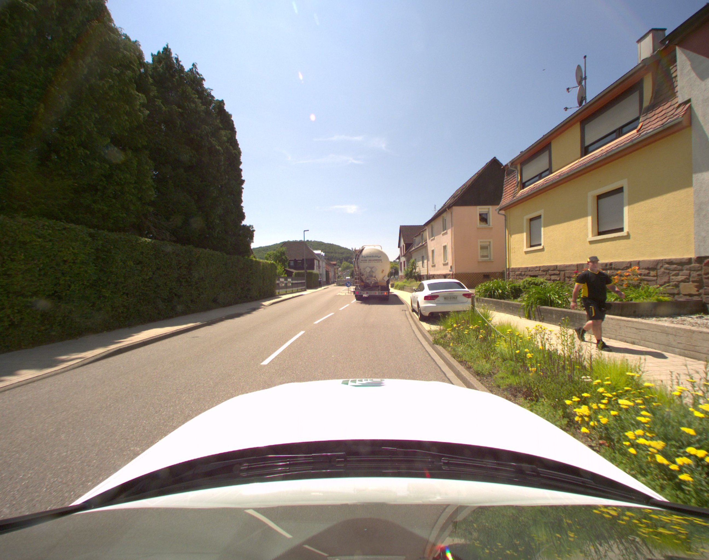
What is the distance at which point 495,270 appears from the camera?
22.6 m

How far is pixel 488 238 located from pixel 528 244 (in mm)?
10270

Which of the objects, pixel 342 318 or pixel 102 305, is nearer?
pixel 102 305

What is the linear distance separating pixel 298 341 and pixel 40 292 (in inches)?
223

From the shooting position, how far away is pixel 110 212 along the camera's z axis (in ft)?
27.5

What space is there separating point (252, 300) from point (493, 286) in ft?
47.1

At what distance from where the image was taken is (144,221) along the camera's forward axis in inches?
400

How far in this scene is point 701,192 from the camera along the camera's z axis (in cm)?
627

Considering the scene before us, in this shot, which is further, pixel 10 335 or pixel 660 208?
pixel 660 208

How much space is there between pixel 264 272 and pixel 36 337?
13492 mm

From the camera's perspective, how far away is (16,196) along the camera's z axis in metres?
6.53

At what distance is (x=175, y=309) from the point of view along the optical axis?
33.6 feet

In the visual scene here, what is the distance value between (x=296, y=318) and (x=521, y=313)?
8.09 meters

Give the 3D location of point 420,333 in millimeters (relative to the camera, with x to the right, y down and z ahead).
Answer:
(1716, 1533, 7492)

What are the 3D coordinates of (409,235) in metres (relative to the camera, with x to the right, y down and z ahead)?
(8.71, -7.49, 46.46)

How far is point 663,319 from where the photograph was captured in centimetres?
568

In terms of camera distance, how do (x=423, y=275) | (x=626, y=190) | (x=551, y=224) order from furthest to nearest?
(x=423, y=275) → (x=551, y=224) → (x=626, y=190)

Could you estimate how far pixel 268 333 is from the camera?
7.52 m

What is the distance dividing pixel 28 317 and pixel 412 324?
30.9 feet

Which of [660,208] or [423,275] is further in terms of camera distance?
[423,275]

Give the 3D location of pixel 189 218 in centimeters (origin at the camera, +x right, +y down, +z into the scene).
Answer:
(-766, -266, 1192)

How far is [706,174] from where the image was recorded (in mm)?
6189

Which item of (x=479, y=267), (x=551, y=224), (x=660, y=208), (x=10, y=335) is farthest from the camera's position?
(x=479, y=267)
